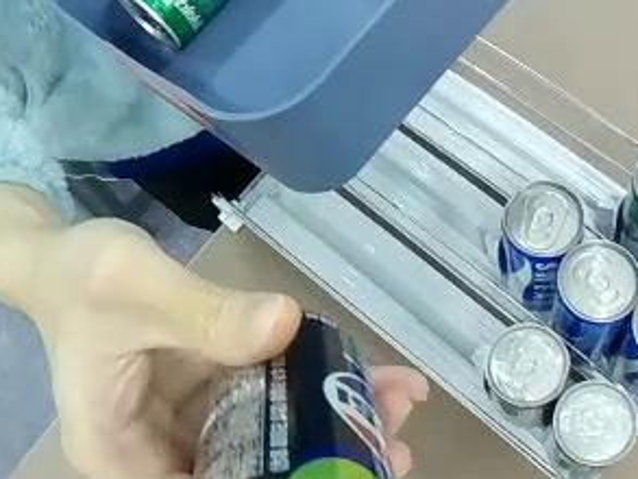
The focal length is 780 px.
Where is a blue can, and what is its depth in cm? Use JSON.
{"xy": [545, 216], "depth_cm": 47.3}
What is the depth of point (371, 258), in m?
0.638
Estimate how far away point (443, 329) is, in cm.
60.7
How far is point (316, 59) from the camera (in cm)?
42.5
